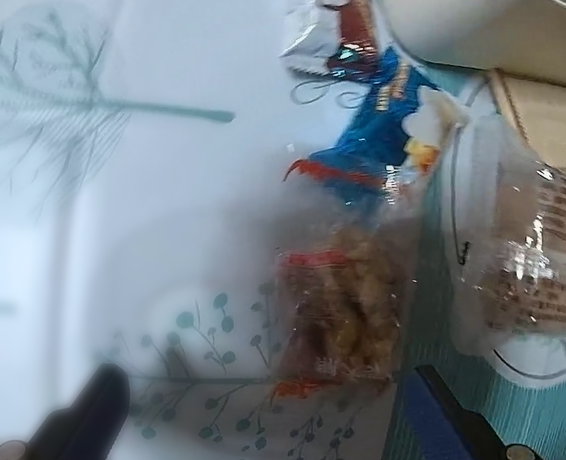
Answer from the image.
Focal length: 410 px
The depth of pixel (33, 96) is 5.3 inches.
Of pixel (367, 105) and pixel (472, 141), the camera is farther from pixel (472, 141).
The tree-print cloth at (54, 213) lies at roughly 5.3 inches from the camera.
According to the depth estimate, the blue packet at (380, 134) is 6.1 inches from the camera.
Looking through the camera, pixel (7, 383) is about 4.8 inches away.
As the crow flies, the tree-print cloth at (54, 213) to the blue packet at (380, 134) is 5.0 inches.
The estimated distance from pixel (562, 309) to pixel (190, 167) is 6.8 inches.
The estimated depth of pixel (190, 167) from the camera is 5.9 inches.
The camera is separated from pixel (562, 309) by 5.9 inches.
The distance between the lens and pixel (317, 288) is 5.3 inches.
